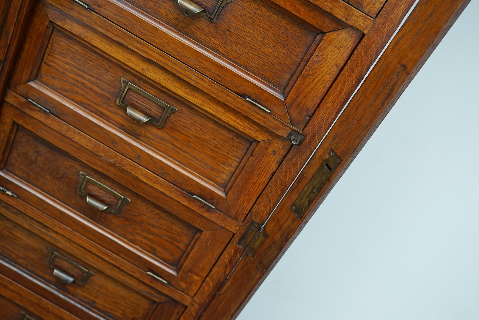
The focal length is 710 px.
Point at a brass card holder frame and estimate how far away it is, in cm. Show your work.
Pixel: (138, 113)
Edge pixels: (120, 91), (166, 119)
Apparent size = sqrt((166 - 120)**2 + (119 - 91)**2) = 54 px
Physical size ~ 7.2 cm
Distance from the camera = focal length * physical size / apparent size = 710 * 7.2 / 54 = 94.7 cm
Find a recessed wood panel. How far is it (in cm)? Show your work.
Pixel: (101, 100)
Edge pixels: (45, 53), (236, 166)
Apparent size = sqrt((236 - 45)**2 + (166 - 53)**2) = 222 px
Physical size ~ 29.8 cm
Distance from the camera = focal length * physical size / apparent size = 710 * 29.8 / 222 = 95.3 cm
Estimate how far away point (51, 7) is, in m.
0.91
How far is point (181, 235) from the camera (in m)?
1.00
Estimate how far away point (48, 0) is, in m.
0.90
